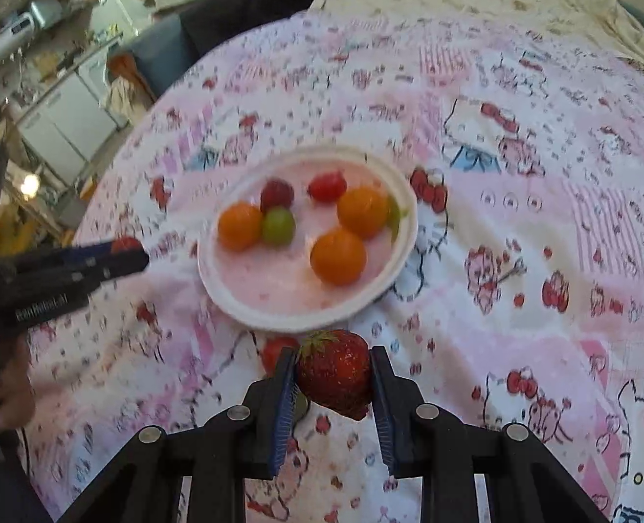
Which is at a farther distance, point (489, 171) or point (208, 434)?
point (489, 171)

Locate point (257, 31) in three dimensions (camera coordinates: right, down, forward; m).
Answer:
(-0.142, -0.497, 0.499)

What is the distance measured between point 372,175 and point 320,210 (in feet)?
0.200

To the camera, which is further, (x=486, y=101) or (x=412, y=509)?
(x=486, y=101)

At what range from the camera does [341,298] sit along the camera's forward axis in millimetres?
229

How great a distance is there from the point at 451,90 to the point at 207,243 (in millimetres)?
350

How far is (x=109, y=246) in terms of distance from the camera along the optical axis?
0.193 m

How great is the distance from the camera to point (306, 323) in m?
0.207

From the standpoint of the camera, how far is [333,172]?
30.2 centimetres

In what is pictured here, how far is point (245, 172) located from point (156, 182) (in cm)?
14.9

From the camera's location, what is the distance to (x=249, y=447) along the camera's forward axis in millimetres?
66

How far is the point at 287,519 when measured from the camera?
140mm

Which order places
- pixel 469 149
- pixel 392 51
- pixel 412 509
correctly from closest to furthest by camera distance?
pixel 412 509 → pixel 469 149 → pixel 392 51

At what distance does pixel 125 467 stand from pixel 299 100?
43.7 centimetres

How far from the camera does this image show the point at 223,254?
276mm

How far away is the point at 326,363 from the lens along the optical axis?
100 mm

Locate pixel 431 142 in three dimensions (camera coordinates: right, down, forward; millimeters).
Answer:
(107, -120, 270)

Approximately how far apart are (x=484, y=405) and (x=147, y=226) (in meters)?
0.394

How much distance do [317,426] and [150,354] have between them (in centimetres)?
17.1

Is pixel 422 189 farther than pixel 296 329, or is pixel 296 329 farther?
pixel 422 189

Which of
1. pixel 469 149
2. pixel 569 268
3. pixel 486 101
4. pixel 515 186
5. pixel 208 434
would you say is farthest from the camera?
pixel 486 101

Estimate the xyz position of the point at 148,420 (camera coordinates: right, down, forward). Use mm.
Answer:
(-141, 124, 187)

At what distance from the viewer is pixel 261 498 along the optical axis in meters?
0.153
